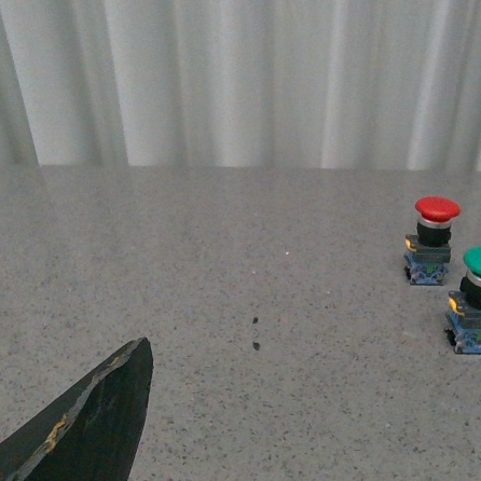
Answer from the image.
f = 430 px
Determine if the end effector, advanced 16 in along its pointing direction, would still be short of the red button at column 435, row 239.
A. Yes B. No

B.

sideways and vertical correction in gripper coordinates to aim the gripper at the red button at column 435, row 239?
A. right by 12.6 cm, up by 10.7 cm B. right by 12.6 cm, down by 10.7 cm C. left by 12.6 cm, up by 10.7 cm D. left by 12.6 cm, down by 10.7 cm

B.

